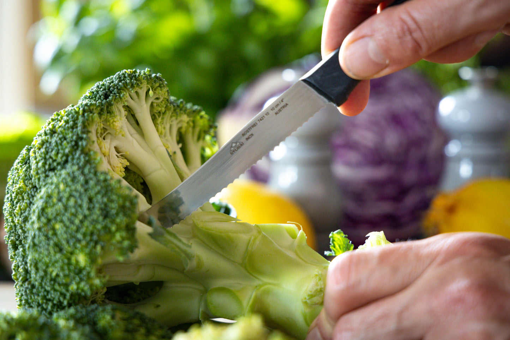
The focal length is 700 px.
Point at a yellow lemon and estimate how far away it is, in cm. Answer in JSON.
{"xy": [265, 207], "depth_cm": 47.5}
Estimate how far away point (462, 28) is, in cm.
31.5
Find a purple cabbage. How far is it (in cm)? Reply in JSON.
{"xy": [389, 157], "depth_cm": 57.7}
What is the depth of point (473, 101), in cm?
53.9
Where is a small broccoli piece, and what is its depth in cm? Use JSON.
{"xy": [113, 323], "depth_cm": 26.5}
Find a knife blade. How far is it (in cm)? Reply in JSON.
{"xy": [257, 138], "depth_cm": 33.4}
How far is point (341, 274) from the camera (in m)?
0.276
